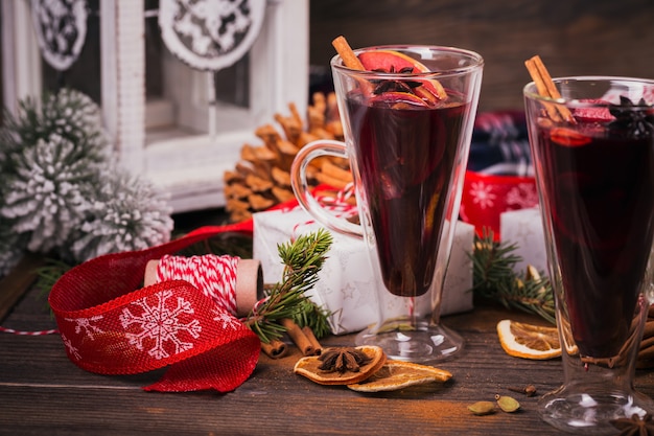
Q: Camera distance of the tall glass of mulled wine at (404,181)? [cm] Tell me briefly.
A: 69.2 centimetres.
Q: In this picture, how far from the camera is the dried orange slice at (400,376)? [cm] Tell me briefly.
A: The dried orange slice at (400,376) sits about 68.6 centimetres away.
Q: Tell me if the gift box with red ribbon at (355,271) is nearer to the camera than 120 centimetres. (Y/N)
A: Y
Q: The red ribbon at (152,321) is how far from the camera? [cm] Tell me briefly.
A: Roughly 69.7 centimetres from the viewpoint.
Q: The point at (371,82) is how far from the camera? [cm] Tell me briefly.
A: It's about 68.4 centimetres away.
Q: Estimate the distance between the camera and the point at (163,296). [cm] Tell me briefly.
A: It's roughly 69.8 centimetres from the lens.
